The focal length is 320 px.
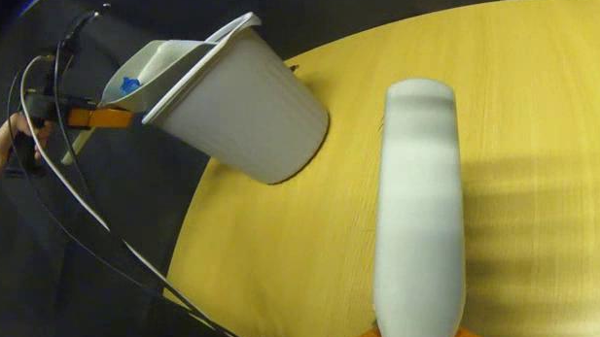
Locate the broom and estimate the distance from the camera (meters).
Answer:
[418,242], 0.095 meters

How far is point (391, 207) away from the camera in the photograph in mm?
103

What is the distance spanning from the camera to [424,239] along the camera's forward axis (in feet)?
0.311

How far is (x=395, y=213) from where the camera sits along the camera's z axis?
10.2 centimetres

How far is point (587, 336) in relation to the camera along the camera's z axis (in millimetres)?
112

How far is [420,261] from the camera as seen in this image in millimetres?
92

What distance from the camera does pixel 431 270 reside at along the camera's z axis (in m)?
0.090

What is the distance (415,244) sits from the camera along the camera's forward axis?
95mm

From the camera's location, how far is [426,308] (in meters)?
0.086
